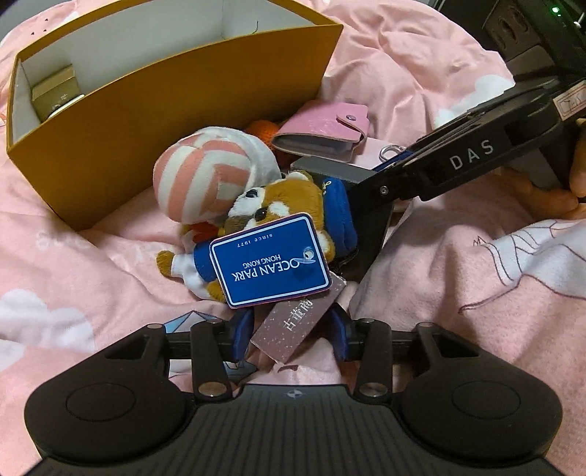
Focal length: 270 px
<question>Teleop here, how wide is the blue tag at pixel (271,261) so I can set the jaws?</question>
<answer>34 mm</answer>
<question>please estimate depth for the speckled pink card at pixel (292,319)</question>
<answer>125 mm</answer>
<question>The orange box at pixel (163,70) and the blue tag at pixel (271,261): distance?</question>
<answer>136 mm</answer>
